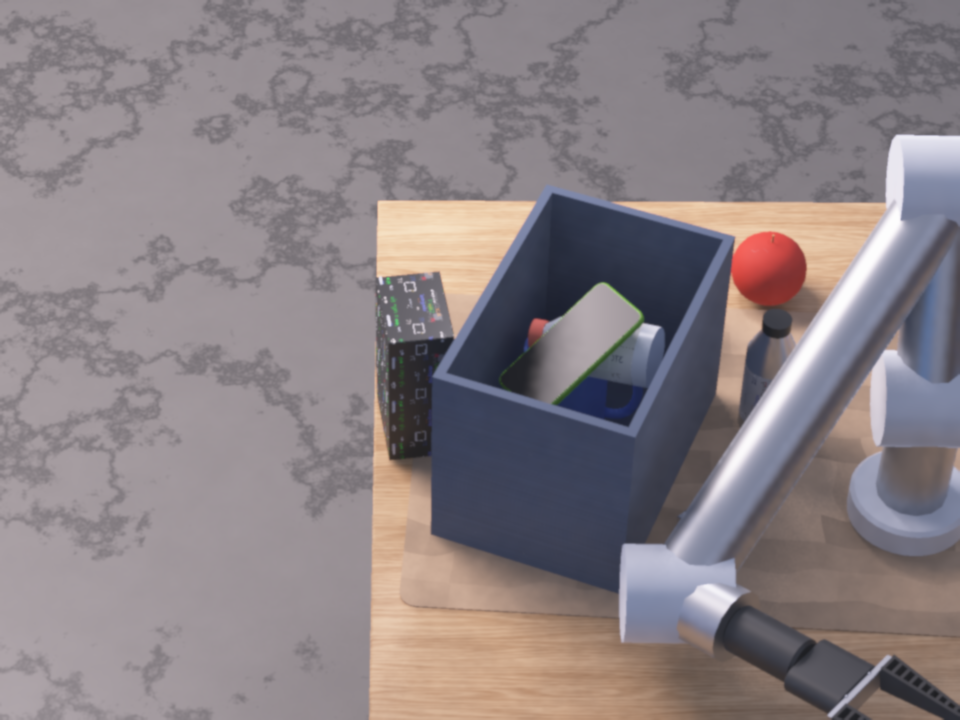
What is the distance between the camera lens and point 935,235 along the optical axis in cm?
232.1

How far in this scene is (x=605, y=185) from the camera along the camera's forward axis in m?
3.953

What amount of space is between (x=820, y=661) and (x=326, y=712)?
1095 mm

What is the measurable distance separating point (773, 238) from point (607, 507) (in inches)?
18.43

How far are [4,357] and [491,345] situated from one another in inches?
53.53

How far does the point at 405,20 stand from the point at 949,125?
0.920m

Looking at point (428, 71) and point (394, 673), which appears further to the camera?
point (428, 71)

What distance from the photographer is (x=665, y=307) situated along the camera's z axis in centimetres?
258.7

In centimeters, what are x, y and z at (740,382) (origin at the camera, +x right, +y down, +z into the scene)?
(27.5, 2.4, 266.6)

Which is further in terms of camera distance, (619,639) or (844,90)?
(844,90)

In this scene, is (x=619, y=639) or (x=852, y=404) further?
(x=852, y=404)

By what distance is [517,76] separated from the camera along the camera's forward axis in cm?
414.5

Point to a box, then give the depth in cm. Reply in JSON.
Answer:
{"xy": [409, 357], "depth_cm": 247.5}

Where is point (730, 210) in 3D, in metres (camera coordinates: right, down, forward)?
(0.284, -0.170, 2.867)

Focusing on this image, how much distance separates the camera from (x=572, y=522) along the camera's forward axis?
94.88 inches

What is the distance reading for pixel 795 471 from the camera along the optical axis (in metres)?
2.324

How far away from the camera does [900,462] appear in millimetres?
2447

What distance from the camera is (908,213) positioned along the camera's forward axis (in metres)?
2.319
